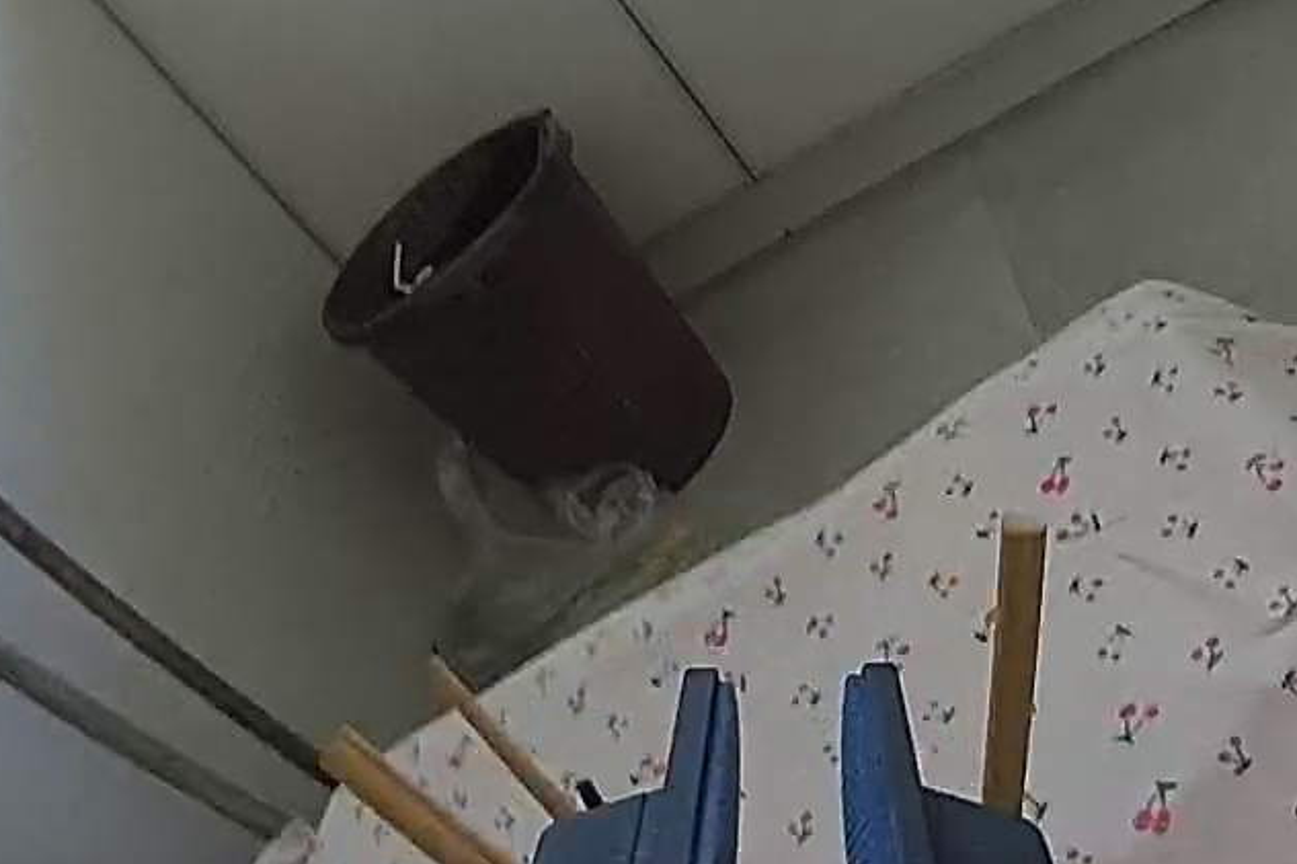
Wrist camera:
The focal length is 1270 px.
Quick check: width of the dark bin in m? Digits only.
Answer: 0.213
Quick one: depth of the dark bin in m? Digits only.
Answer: 0.953
